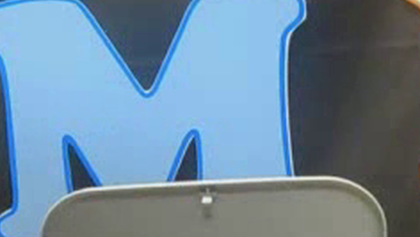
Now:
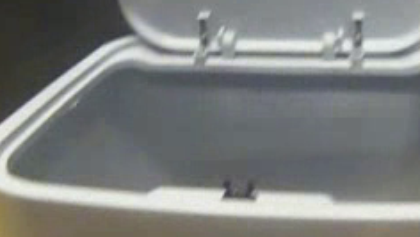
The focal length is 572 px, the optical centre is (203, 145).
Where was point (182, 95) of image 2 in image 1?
out of view
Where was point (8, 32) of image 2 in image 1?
out of view
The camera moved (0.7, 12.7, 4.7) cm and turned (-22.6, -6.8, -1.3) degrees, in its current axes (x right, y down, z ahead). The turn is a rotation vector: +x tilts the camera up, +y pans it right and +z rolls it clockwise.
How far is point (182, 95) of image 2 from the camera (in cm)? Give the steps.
Same point in image 1: out of view, so can't triangulate
Estimated depth: about 32.1 cm
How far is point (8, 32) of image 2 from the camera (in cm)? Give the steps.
Same point in image 1: out of view, so can't triangulate
Estimated depth: about 58.3 cm
